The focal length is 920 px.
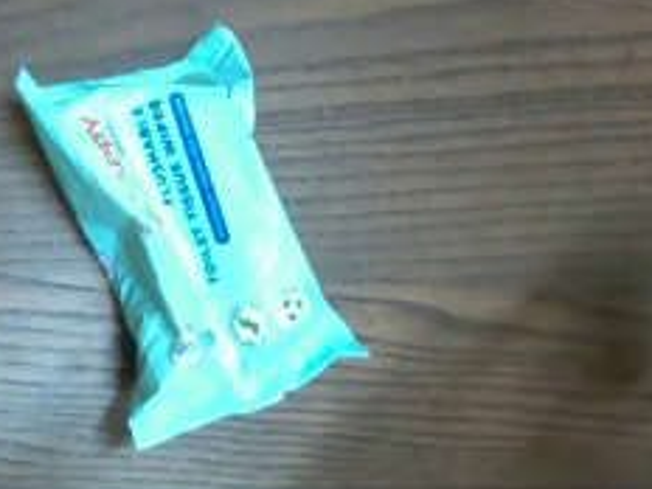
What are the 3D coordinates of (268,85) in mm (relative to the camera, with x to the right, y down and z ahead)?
(-22, -58, 338)

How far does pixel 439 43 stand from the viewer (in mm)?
372

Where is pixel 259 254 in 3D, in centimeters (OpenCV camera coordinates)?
(-2.2, 0.3, 29.0)

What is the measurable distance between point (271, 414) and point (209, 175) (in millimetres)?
89

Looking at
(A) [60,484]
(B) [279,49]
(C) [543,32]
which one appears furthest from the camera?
(C) [543,32]

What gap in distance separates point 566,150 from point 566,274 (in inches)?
1.96

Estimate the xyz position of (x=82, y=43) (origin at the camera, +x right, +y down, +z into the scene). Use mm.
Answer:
(-85, -70, 310)

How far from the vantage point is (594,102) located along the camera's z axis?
1.307 ft

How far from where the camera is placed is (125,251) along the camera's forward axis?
0.284 m

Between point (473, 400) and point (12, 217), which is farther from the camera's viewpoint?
point (473, 400)

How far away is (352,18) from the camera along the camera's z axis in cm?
35.7

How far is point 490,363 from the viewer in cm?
35.9

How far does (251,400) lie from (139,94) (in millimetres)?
103

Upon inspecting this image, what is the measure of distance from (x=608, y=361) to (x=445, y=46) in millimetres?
138

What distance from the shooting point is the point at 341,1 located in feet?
1.168

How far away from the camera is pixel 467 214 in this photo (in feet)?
1.197

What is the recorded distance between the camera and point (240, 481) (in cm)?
31.0

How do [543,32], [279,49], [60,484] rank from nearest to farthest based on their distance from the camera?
1. [60,484]
2. [279,49]
3. [543,32]

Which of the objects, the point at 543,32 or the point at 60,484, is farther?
the point at 543,32

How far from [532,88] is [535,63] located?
11 mm

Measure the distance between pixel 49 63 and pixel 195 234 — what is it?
8.3cm

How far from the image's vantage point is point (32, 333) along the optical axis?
288 millimetres

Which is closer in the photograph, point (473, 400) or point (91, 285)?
point (91, 285)
